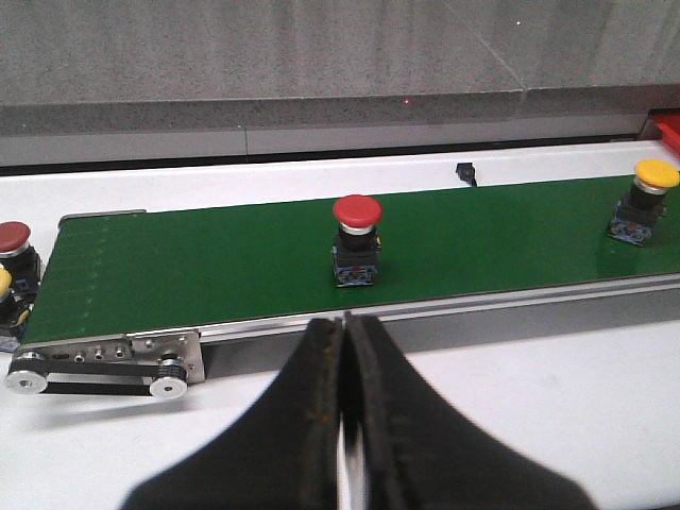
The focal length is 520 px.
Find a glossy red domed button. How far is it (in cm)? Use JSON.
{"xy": [359, 211], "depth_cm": 40.8}
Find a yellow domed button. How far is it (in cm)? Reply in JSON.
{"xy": [655, 172], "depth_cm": 45.7}
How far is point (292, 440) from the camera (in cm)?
6.9
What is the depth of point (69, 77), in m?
0.656
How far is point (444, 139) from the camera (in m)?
0.732
